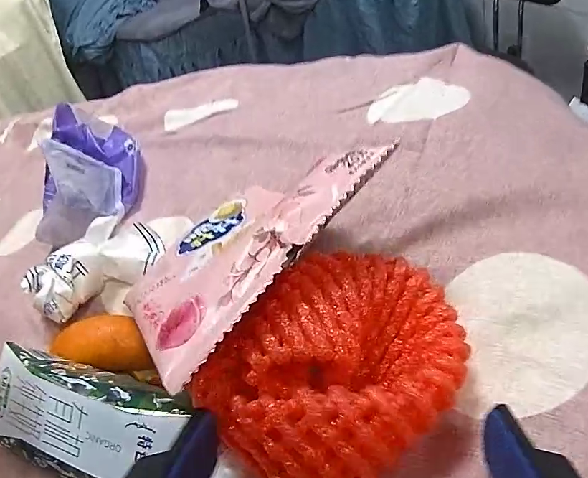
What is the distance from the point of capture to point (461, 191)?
18.8 centimetres

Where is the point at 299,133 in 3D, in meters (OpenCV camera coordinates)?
(0.002, -0.067, 0.277)

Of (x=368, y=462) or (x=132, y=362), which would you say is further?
(x=132, y=362)

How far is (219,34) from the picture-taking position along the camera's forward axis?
105.3cm

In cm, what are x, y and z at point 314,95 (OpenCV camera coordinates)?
(1.3, -10.8, 32.2)

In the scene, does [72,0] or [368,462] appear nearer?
[368,462]

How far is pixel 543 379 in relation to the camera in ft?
0.399

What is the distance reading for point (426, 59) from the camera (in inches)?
12.25

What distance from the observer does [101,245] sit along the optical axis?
0.241 metres

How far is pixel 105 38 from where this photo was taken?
5.395ft

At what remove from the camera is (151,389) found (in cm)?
15.9

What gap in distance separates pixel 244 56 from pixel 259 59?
0.213 ft

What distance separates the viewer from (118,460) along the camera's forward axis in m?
0.136

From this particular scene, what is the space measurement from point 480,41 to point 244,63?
694 millimetres

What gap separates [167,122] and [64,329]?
0.224 metres

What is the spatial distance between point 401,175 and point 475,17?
1.209 meters

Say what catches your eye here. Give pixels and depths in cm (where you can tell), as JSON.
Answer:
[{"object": "pink snack packet", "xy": [242, 262]}, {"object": "small crumpled white wrapper", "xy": [84, 268], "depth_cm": 22.7}, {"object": "purple bag", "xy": [92, 174], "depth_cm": 27.3}, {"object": "red foam net", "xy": [335, 355]}, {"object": "milk carton", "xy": [78, 420], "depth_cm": 14.4}]

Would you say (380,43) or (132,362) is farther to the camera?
(380,43)
